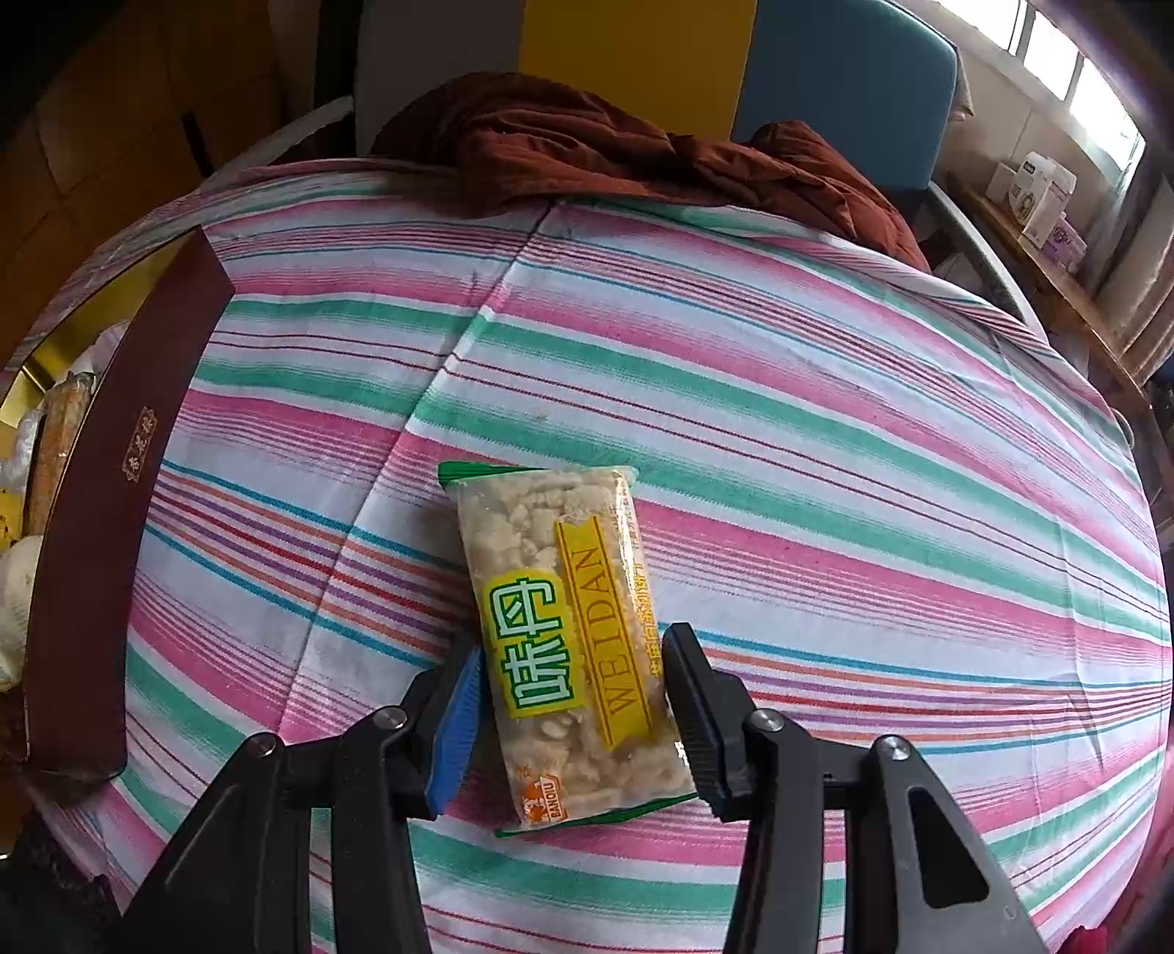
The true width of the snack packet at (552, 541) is 1.7 inches.
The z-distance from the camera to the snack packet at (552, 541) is 4.6 inches.
